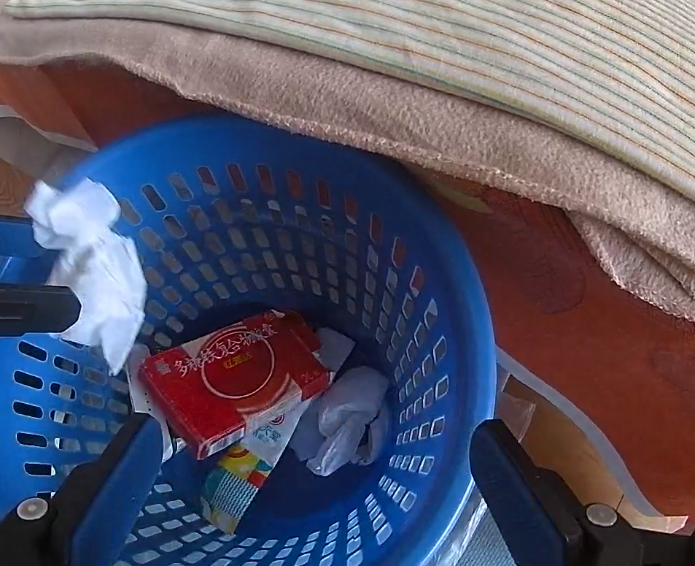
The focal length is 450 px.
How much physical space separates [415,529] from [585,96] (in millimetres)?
161

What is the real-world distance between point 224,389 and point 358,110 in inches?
8.92

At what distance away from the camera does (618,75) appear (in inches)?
5.40

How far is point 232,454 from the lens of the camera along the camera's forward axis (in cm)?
31.2

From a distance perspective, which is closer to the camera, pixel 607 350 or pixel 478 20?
pixel 478 20

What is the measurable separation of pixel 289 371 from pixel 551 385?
192 millimetres

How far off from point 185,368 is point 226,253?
0.291 feet

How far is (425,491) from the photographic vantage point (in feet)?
0.521

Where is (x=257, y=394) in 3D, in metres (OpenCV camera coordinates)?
(-0.064, 0.080, 0.311)

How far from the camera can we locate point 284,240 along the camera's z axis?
1.002ft

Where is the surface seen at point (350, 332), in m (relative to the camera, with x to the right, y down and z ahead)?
(0.003, 0.042, 0.383)

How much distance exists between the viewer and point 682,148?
12.4 cm

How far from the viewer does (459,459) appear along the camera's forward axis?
14.7 cm

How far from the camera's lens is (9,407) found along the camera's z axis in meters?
0.184

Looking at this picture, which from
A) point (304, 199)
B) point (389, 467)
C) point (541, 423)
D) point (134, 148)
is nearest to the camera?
point (134, 148)

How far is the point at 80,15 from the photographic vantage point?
17.2 centimetres

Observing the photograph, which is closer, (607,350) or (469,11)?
(469,11)

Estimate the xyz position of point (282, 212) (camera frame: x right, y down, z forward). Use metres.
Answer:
(-0.040, -0.043, 0.273)

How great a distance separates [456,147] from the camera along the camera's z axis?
13.2cm

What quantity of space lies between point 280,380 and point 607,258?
25.5cm

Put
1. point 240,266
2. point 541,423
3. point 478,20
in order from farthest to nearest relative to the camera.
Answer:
point 541,423, point 240,266, point 478,20

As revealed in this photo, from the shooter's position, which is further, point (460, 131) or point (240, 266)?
point (240, 266)

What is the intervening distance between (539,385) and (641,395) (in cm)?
9.9
